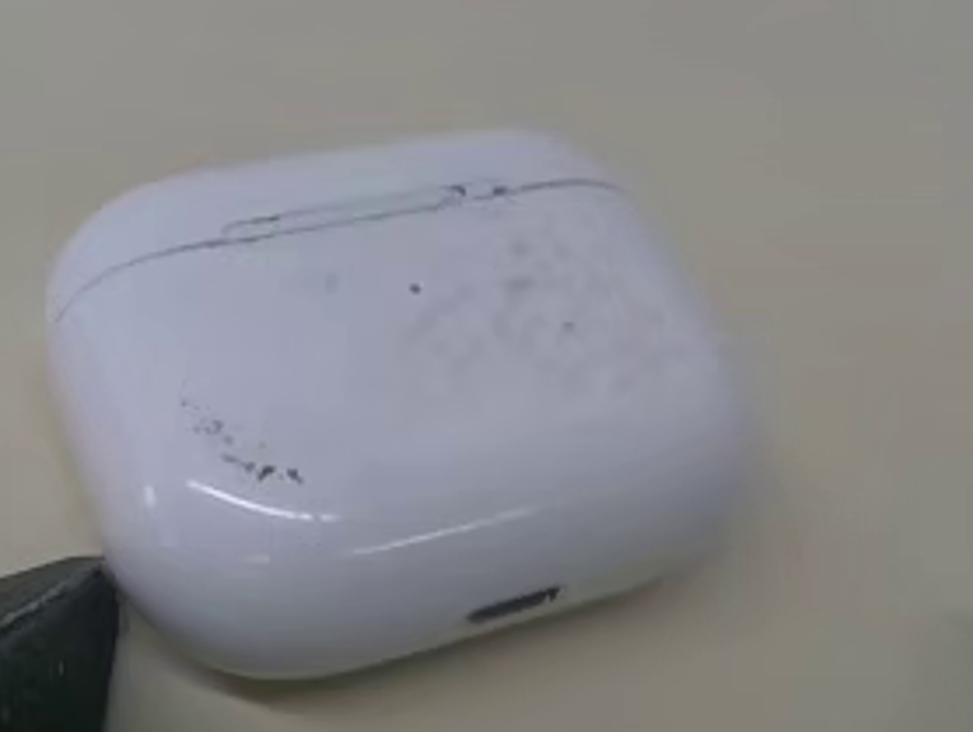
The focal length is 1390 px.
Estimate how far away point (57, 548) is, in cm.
10.6
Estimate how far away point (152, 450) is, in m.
0.095
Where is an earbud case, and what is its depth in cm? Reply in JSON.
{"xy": [397, 397], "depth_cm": 9.8}
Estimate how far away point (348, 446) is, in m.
0.096
